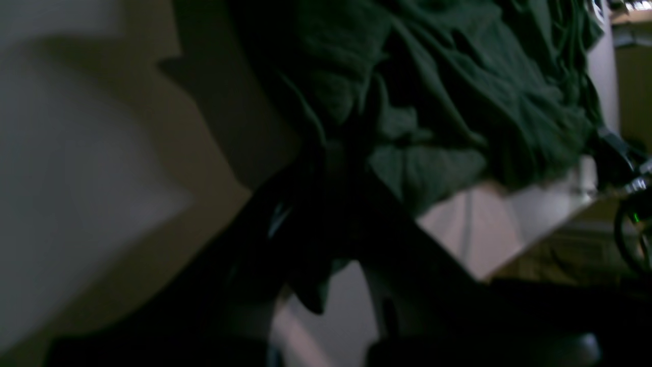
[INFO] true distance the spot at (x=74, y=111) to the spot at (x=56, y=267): 4.4 centimeters
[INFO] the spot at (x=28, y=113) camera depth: 7.2 centimeters
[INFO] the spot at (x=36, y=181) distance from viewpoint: 7.4 centimeters
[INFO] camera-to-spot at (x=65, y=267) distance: 7.8 centimeters
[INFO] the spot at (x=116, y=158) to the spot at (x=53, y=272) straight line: 3.6 centimeters
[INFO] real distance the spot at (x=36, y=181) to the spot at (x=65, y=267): 2.5 centimeters
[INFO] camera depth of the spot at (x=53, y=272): 7.6 centimeters
